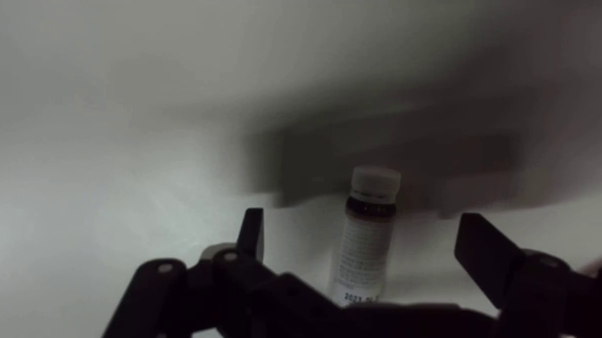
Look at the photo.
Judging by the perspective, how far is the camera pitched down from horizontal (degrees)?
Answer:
Approximately 79 degrees
